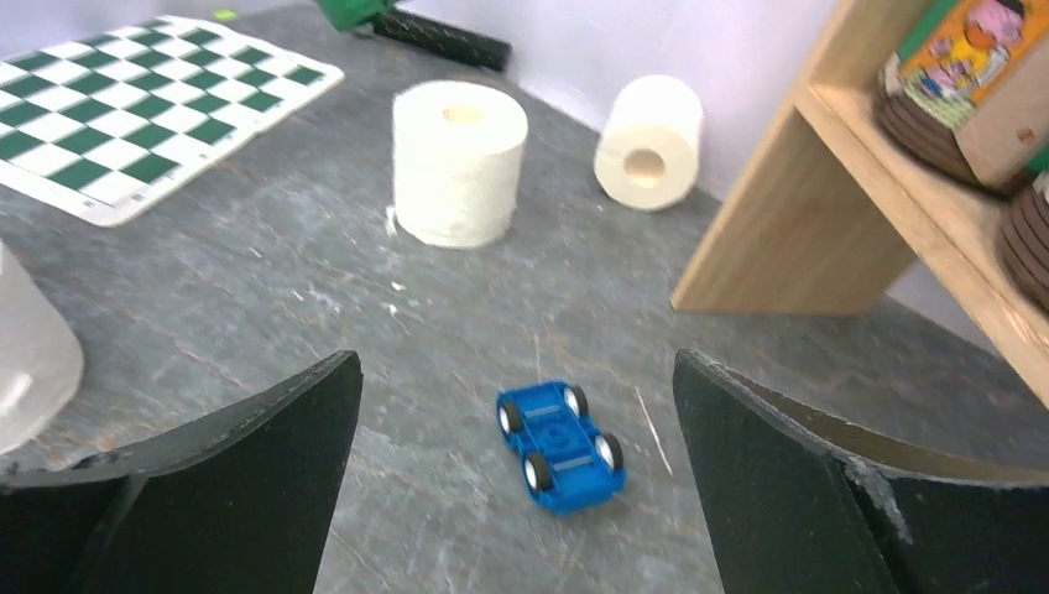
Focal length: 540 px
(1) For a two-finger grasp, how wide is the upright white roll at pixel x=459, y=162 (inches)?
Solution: 4.2 inches.
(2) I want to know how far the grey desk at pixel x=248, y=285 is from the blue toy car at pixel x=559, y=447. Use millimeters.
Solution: 273 millimeters.
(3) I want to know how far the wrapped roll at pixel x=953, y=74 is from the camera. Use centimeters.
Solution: 24.4 centimeters.
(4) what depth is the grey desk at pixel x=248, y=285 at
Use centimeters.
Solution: 41.8 centimeters.
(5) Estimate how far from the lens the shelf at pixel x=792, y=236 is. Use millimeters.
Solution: 419 millimeters.
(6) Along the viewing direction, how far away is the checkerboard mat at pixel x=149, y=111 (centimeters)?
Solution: 53.7 centimeters.
